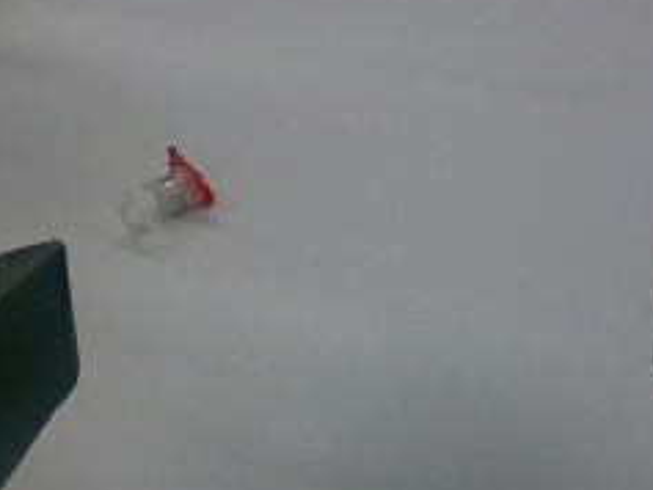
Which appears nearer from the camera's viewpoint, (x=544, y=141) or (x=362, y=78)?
(x=544, y=141)

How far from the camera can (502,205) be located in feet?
0.724

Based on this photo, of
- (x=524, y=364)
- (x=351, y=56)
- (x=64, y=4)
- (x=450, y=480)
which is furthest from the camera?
(x=64, y=4)

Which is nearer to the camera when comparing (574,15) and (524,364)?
(524,364)

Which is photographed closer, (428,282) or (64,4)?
(428,282)

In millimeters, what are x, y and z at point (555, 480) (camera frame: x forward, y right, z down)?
(158, 59, 60)

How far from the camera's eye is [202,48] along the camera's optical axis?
0.302m

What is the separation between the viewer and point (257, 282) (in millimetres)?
203

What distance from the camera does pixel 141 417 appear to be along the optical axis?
0.174 m

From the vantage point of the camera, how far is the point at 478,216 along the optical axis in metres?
0.217

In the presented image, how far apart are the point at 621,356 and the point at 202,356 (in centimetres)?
12.5

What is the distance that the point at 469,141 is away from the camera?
0.244m

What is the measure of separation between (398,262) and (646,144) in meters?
0.116

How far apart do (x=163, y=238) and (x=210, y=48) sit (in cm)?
12.9

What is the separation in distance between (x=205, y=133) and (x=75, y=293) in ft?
0.295

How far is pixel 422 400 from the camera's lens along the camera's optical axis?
173 millimetres

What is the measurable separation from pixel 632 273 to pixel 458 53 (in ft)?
0.453

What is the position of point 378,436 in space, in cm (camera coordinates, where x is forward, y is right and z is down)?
(16.7, 1.4, 5.2)

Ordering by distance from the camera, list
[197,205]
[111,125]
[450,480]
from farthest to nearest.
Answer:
[111,125] > [197,205] > [450,480]

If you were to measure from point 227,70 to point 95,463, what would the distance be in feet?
0.624

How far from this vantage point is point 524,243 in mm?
208

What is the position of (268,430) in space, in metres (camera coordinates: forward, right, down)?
(0.170, -0.016, 0.052)

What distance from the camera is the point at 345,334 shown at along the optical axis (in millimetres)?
188
